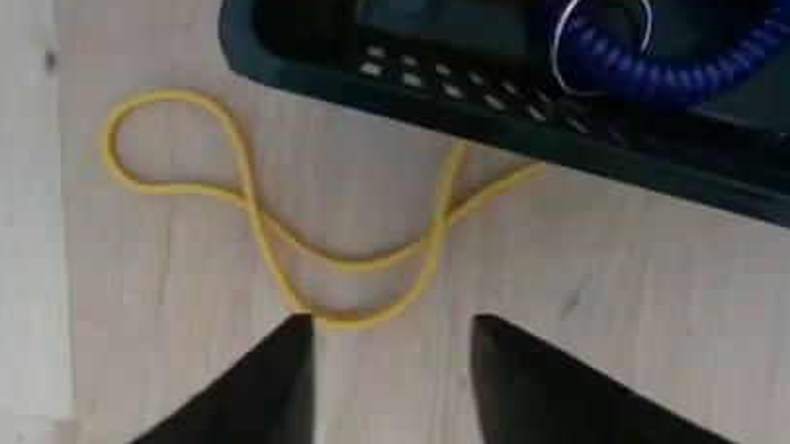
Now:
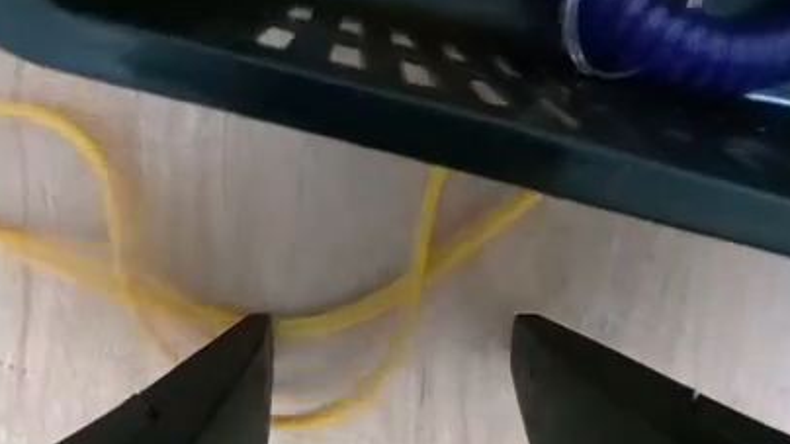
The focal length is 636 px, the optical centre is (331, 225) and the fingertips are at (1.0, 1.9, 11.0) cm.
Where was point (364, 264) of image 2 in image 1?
[406, 211]
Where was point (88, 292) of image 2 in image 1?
[213, 234]
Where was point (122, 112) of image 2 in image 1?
[246, 99]
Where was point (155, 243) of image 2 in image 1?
[264, 195]
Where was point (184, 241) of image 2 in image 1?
[285, 194]
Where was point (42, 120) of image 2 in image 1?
[191, 107]
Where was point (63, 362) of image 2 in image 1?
[191, 293]
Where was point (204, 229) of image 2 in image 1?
[300, 185]
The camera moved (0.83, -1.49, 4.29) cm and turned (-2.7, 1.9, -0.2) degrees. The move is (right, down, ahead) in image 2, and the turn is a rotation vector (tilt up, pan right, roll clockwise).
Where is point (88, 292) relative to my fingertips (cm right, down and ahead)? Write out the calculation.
Match in image 1: (213, 234)
Lens distortion: small
With the camera's turn undone = (213, 234) rotated by (2.7, -1.9, 0.2) degrees = (191, 204)
Parallax in x = 191 - 88 = 103 px
Pixels from centre = 191 - 331 = -140 px
Depth = (focal length * move right - pixels from centre * move ahead) / parallax = (636 * 0.83 - (-140) * 4.29) / 103 = (527.88 - (-600.6)) / 103 = 1128.48 / 103 = 11.0 cm
Right of the camera = (x - centre x) * depth / focal length = (88 - 331) * 11.0 / 636 = -4.2 cm
Down from the camera = (y - centre y) * depth / focal length = (292 - 225) * 11.0 / 636 = 1.2 cm
Offset = (right, down, depth) - fingertips = (-4.2, 1.2, 11.0) - (1.0, 1.9, 11.0) = (-5.2, -0.7, 0.0) cm
Between the fingers? no
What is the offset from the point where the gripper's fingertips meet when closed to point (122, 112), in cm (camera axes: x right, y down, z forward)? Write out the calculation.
Match in image 1: (246, 99)
Lens distortion: small
With the camera's turn undone = (246, 99) rotated by (2.7, -1.9, 0.2) degrees = (224, 66)
Parallax in x = 224 - 122 = 102 px
Pixels from centre = 224 - 331 = -107 px
Depth = (focal length * move right - pixels from centre * move ahead) / parallax = (636 * 0.83 - (-107) * 4.29) / 102 = (527.88 - (-459.03)) / 102 = 986.91 / 102 = 9.7 cm
Right of the camera = (x - centre x) * depth / focal length = (122 - 331) * 9.7 / 636 = -3.2 cm
Down from the camera = (y - centre y) * depth / focal length = (112 - 225) * 9.7 / 636 = -1.7 cm
Offset = (right, down, depth) - fingertips = (-3.2, -1.7, 9.7) - (1.0, 1.9, 11.0) = (-4.2, -3.6, -1.3) cm
Between the fingers? no
